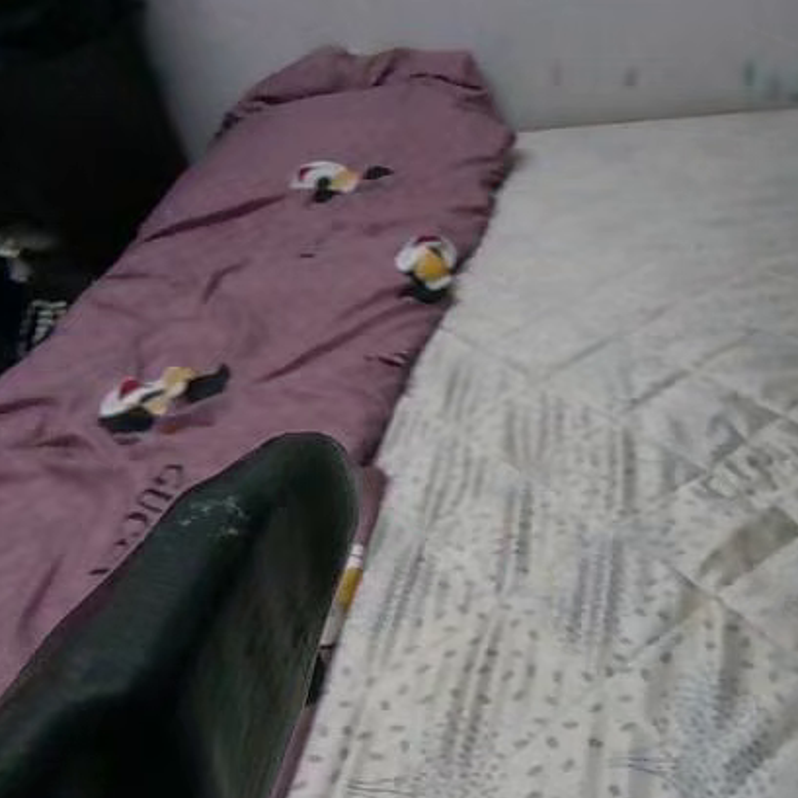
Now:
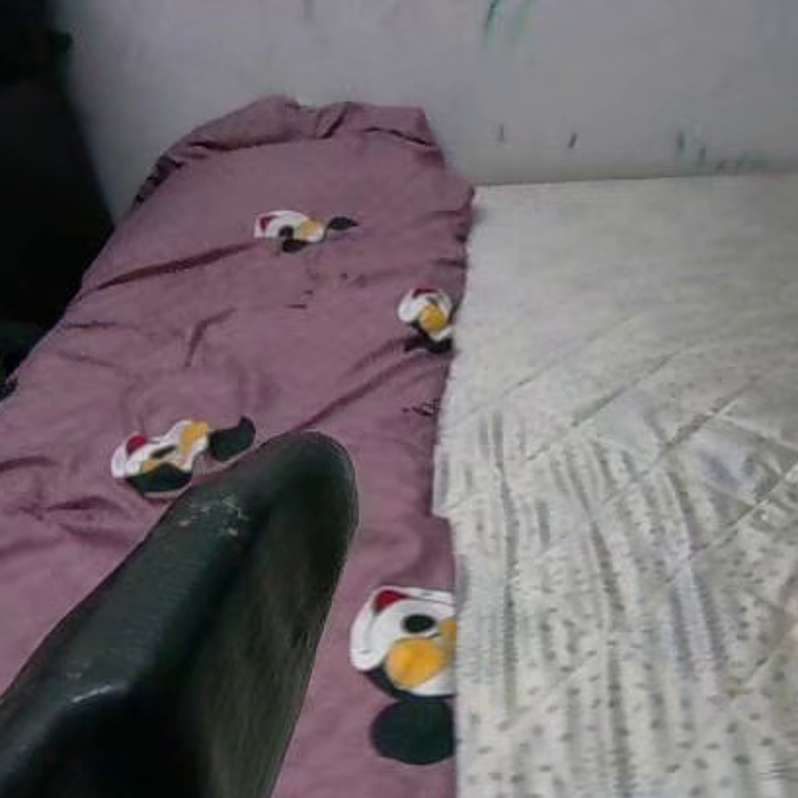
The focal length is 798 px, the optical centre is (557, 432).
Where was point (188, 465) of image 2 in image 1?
[163, 409]
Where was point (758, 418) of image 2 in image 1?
[740, 374]
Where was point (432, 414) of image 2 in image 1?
[402, 364]
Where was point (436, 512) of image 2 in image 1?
[377, 463]
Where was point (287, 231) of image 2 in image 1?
[324, 182]
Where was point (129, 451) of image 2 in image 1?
[122, 394]
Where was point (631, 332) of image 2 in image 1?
[637, 281]
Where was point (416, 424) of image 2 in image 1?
[380, 373]
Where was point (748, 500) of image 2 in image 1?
[700, 464]
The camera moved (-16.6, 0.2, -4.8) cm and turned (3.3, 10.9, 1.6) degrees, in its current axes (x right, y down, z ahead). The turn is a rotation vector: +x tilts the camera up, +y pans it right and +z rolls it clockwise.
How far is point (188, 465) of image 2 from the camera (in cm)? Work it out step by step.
In image 1: (163, 409)
Lens distortion: small
With the camera's turn undone = (163, 409) rotated by (-3.3, -10.9, -1.6) degrees = (-48, 470)
Parallax in x = -48 − 188 = -236 px
Pixels from centre = -48 − 557 = -605 px
Depth = (focal length × move right − pixels from centre × move ahead) / parallax = (798 × (-16.6) − (-605) × (-4.8)) / (-236) = (-13246.8 − 2904) / (-236) = -16150.8 / (-236) = 68.4 cm
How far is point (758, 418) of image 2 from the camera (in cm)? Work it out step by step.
In image 1: (740, 374)
Lens distortion: small
With the camera's turn undone = (740, 374) rotated by (-3.3, -10.9, -1.6) degrees = (584, 418)
Parallax in x = 584 − 758 = -174 px
Pixels from centre = 584 − 557 = 27 px
Depth = (focal length × move right − pixels from centre × move ahead) / parallax = (798 × (-16.6) − 27 × (-4.8)) / (-174) = (-13246.8 − (-129.6)) / (-174) = -13117.2 / (-174) = 75.4 cm
